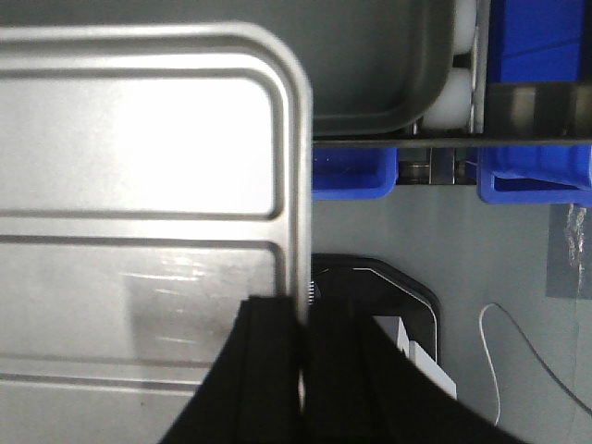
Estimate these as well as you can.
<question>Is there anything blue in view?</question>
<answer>Yes, there is.</answer>
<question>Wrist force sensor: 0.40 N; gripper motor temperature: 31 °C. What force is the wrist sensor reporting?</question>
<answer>The wrist force sensor reports 0.40 N.</answer>
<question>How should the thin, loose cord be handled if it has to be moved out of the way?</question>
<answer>Grip it gently and lift it aside slowly, without tugging or kinking it.</answer>
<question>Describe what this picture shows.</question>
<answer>A close view from above of pale grey, rimmed panels or trays beside blue plastic pieces, a grey floor, a thin pale cable and the dark gripper at the bottom edge.</answer>
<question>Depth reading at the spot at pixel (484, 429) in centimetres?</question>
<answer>6.7</answer>
